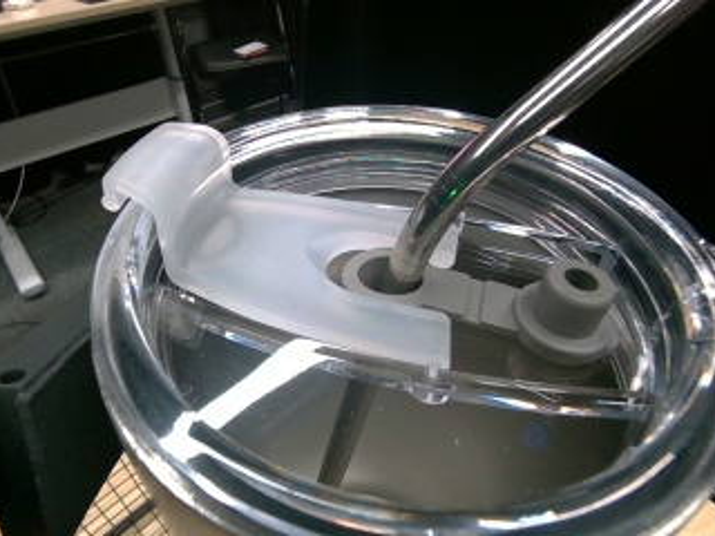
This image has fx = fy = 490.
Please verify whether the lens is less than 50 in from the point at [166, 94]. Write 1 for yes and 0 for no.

0

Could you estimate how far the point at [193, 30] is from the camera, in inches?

79.7 in.

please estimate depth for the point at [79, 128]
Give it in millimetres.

1676 mm.

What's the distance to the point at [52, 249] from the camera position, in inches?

63.9 in.

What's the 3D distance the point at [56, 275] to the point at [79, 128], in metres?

0.545 m.

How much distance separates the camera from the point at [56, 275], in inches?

59.6 in.

